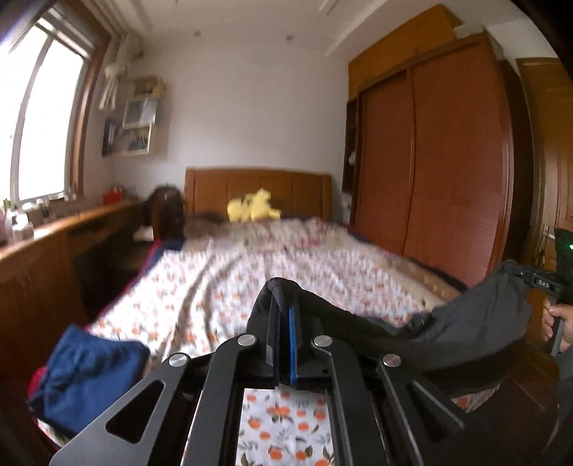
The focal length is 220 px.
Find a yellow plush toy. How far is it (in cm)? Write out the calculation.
Pixel: (253, 208)
Endpoints: (227, 207), (269, 203)
Size in pixels = sqrt((269 - 227)^2 + (207 - 203)^2) = 42 px
Actual size: about 37.5 cm
Depth = focal length * actual size / size in pixels = 220 * 37.5 / 42 = 196.4 cm
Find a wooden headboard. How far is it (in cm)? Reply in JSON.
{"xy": [303, 194], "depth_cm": 217.9}
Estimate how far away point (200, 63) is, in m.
1.634
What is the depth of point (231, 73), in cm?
175.9
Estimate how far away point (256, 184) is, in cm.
206.1
